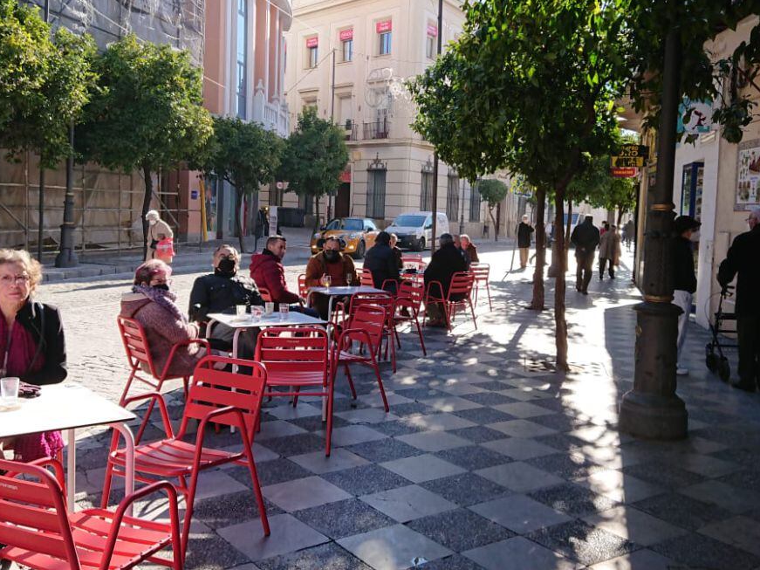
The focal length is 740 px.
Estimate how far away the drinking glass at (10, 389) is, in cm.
334.8
